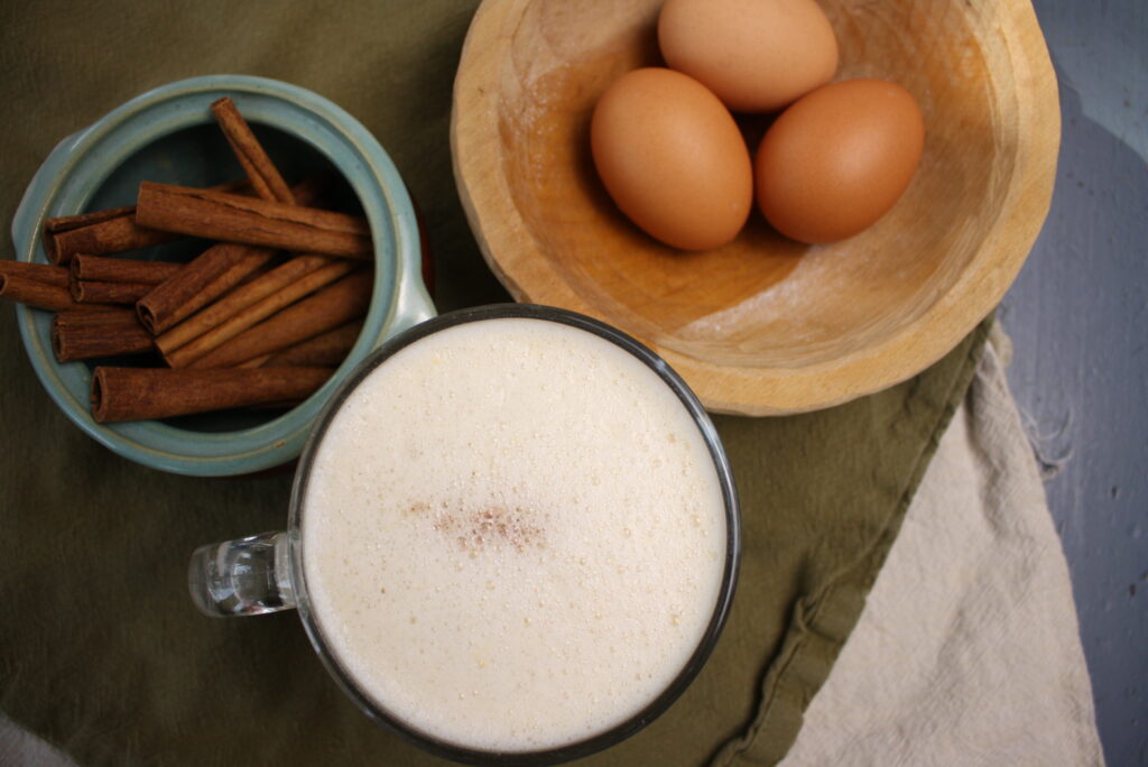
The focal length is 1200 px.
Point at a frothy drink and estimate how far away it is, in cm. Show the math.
Position in the image: (515, 535)
Endpoints: (505, 749), (521, 319)
Size in the image = sqrt((521 - 505)^2 + (749 - 319)^2) = 430 px
Physical size ≈ 10.1 cm
Depth = focal length * physical size / size in the image = 1200 * 10.1 / 430 = 28.2 cm
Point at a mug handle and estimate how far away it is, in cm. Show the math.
Position in the image: (242, 576)
Endpoints: (187, 584), (290, 569)
Size in the image = sqrt((290 - 187)^2 + (584 - 569)^2) = 104 px
Physical size ≈ 2.6 cm
Depth = focal length * physical size / size in the image = 1200 * 2.6 / 104 = 30.0 cm
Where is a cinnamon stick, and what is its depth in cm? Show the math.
Position in the image: (193, 389)
Endpoints: (92, 396), (329, 376)
Size in the image = sqrt((329 - 92)^2 + (396 - 376)^2) = 238 px
Physical size ≈ 6.1 cm
Depth = focal length * physical size / size in the image = 1200 * 6.1 / 238 = 30.8 cm
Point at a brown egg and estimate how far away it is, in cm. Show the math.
Position in the image: (673, 157)
Endpoints: (620, 77), (728, 240)
Size in the image = sqrt((728 - 620)^2 + (240 - 77)^2) = 196 px
Physical size ≈ 5.5 cm
Depth = focal length * physical size / size in the image = 1200 * 5.5 / 196 = 33.7 cm
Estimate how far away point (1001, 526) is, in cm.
39.0
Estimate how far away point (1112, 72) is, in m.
0.414
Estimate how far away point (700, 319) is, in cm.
35.4
